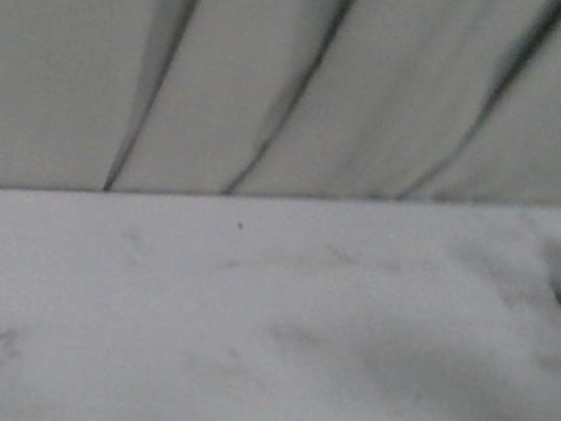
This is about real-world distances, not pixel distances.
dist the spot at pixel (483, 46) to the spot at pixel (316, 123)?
107 millimeters.
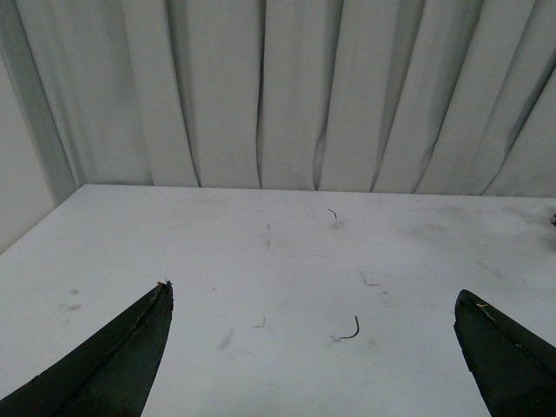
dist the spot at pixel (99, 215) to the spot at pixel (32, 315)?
233 millimeters.
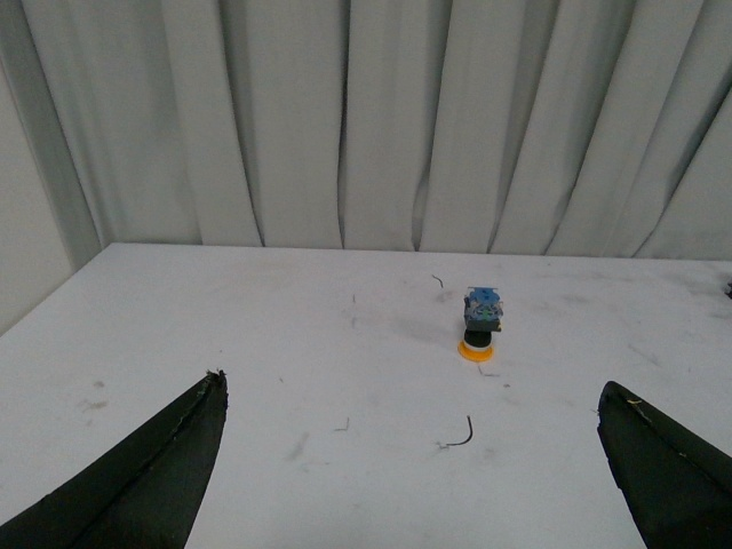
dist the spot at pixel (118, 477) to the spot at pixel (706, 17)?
676 millimeters.
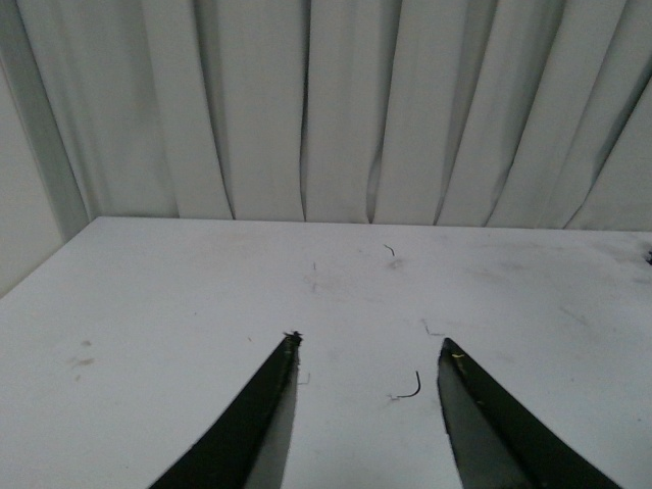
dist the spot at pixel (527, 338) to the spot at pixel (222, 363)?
349 millimeters.
